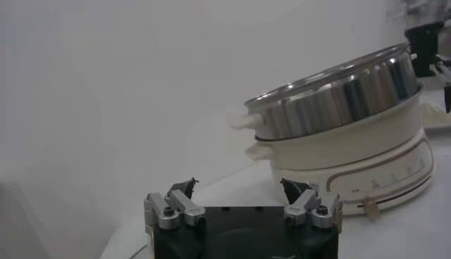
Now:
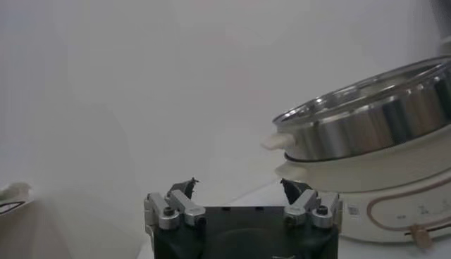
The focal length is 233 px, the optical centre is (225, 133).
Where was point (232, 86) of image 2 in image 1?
[210, 70]
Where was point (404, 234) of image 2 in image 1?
[357, 207]
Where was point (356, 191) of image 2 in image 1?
[317, 167]
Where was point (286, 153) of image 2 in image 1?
[256, 135]
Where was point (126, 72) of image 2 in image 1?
[99, 50]
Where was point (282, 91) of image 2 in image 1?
[260, 77]
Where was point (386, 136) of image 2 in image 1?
[346, 114]
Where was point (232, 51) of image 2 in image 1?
[211, 35]
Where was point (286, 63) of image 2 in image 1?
[264, 50]
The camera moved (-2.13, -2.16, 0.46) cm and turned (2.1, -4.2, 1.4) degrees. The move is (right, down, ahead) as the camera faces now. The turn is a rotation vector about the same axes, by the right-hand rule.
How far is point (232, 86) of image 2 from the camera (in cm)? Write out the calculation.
Same point in image 1: (210, 70)
Lens distortion: small
Without the rotation = (210, 70) rotated by (-2.1, 4.2, -1.4) degrees = (226, 79)
Disparity in y = 79 - 86 = -7 px, too small to triangulate
Estimated depth ≈ 70.9 cm
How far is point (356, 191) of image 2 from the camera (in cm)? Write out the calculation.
Same point in image 1: (317, 167)
Lens distortion: small
Without the rotation = (317, 167) rotated by (-2.1, 4.2, -1.4) degrees = (339, 174)
Disparity in x = 339 - 356 = -17 px
Pixels from centre = 339 - 225 = 114 px
Depth = (focal length · move right - pixels from centre · move ahead) / disparity = (233 · (-2.13) - 114 · 0.46) / (-17) = (-496.29 - 52.44) / (-17) = -548.73 / (-17) = 32.3 cm
